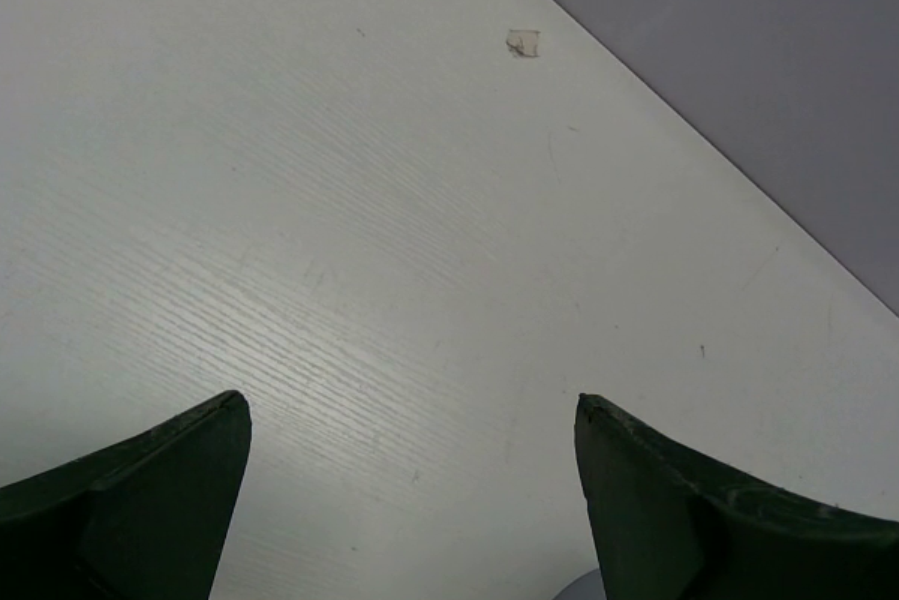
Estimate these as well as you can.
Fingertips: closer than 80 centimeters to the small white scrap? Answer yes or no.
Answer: yes
